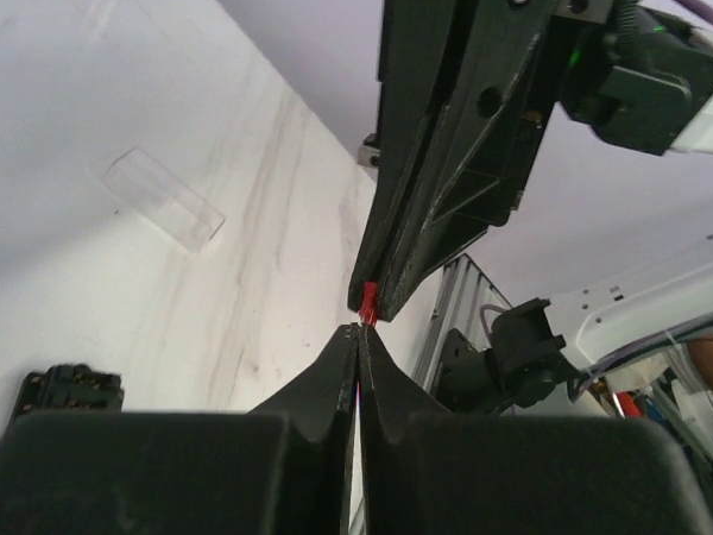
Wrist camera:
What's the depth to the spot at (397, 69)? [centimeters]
16.5
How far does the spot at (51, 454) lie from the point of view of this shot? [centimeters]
3.3
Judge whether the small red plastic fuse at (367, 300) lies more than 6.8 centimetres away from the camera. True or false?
True.
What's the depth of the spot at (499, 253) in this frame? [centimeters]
77.3
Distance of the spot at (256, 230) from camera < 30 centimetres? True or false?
False.
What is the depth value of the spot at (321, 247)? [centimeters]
52.0
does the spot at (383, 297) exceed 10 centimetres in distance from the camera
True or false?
True.
